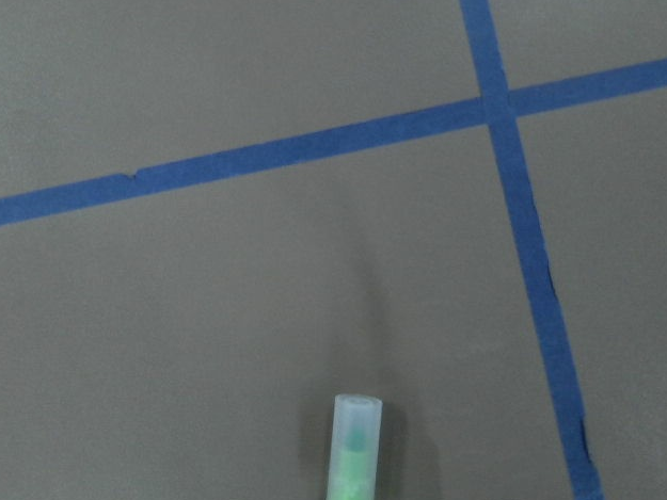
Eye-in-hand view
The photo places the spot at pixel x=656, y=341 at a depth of 170 millimetres.
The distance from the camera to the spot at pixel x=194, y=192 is 180 millimetres.
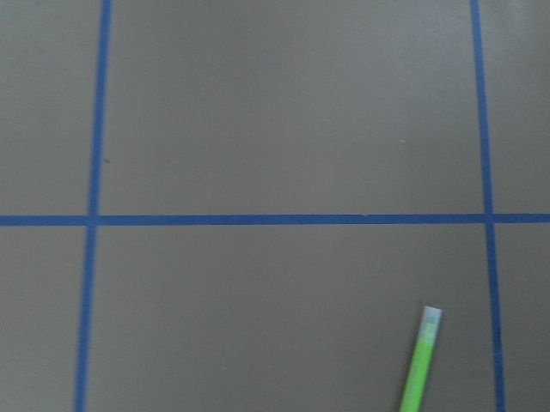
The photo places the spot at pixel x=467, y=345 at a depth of 404 millimetres.
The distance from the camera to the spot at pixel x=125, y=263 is 385 millimetres.
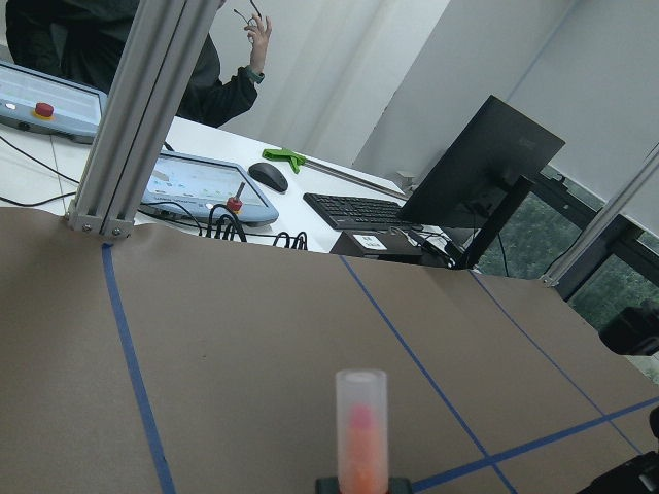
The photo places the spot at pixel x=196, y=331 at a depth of 517 millimetres.
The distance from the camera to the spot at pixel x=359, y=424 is 143 millimetres.
